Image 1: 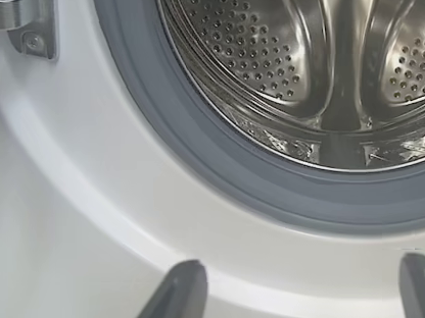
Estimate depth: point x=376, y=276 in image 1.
14.9 inches
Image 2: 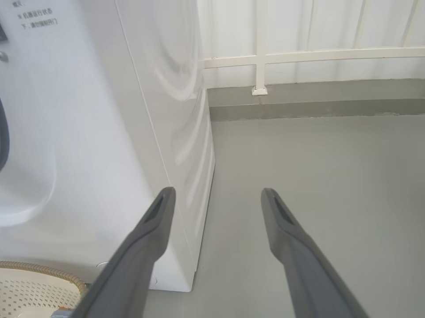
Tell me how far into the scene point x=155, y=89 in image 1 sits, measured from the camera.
12.9 inches
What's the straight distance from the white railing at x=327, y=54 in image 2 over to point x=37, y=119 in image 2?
38.0 inches
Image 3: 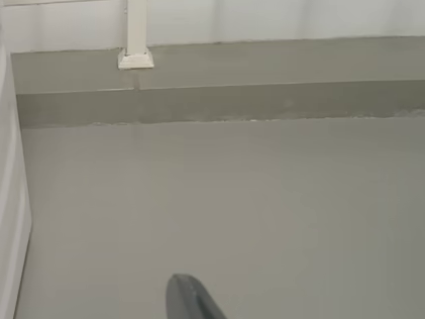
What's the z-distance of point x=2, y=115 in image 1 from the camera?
13.3 inches
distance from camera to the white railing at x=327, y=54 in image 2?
33.3 inches
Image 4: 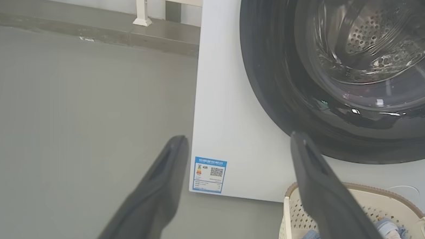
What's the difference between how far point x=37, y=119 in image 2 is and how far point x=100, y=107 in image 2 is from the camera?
1.3 inches
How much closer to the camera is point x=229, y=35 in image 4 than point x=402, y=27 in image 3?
31.8 inches
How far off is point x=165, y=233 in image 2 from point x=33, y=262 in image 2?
17.8 inches
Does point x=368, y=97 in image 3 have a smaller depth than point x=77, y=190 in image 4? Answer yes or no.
no
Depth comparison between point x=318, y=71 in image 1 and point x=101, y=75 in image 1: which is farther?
point x=318, y=71 in image 1
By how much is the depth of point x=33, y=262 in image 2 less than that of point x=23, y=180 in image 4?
9.5 inches
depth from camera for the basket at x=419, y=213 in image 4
18.6 inches
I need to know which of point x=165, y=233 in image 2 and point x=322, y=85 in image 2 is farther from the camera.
point x=322, y=85 in image 2
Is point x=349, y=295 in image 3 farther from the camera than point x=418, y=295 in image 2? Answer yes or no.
yes
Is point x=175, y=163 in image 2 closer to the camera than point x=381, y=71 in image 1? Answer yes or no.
yes
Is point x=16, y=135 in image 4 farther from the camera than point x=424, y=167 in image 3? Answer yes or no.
no
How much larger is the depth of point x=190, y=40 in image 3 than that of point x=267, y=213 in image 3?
14.5 inches
